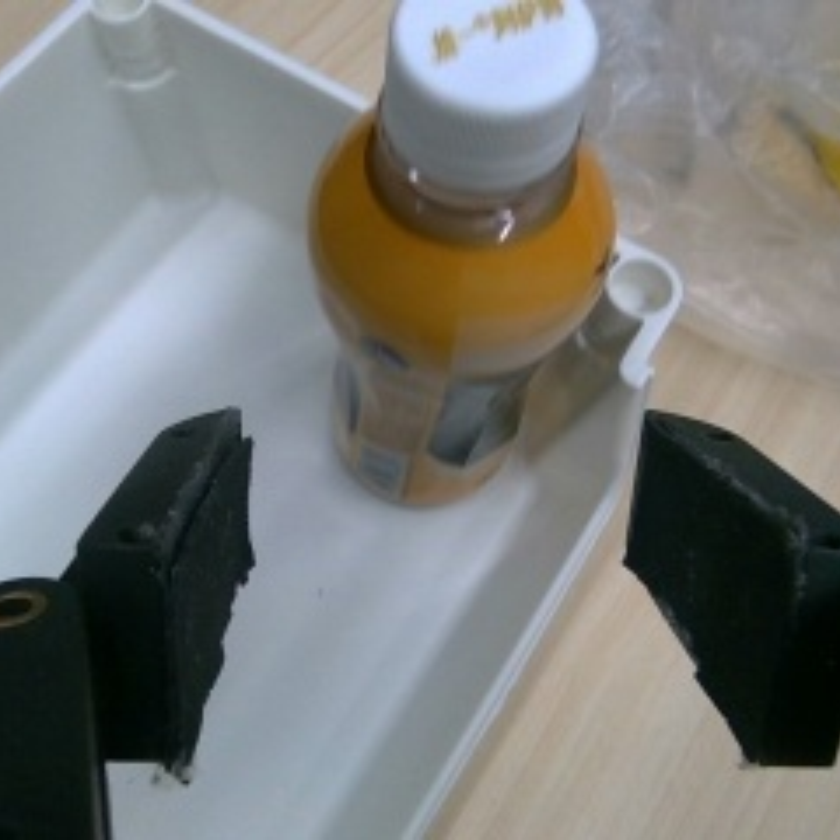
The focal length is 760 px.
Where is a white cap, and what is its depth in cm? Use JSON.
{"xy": [491, 61], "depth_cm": 10.2}
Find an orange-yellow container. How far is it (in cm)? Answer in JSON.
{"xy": [460, 218], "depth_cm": 12.0}
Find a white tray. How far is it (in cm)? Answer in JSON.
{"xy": [47, 302], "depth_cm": 27.0}
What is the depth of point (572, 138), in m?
0.111
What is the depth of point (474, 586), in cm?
24.3
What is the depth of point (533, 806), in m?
0.223
